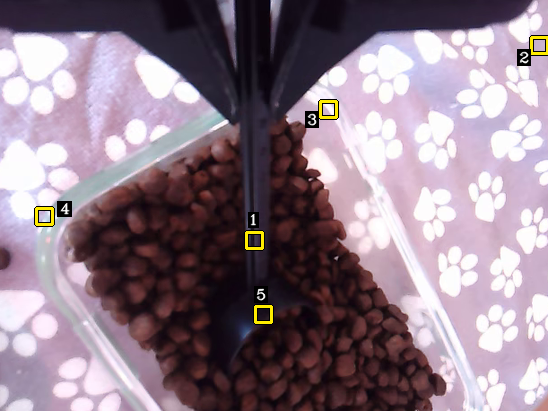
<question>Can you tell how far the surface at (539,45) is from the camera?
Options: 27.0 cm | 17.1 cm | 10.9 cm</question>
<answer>27.0 cm</answer>
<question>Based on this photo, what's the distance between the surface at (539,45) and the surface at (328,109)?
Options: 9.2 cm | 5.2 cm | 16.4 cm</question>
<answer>16.4 cm</answer>
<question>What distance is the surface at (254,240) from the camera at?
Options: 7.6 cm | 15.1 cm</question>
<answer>15.1 cm</answer>
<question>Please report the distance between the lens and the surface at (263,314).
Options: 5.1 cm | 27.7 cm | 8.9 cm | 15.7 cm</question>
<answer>15.7 cm</answer>
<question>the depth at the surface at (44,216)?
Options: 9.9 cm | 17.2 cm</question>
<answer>17.2 cm</answer>
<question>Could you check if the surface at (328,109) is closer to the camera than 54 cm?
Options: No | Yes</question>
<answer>Yes</answer>
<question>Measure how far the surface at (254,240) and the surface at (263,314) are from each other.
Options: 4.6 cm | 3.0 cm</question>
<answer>3.0 cm</answer>
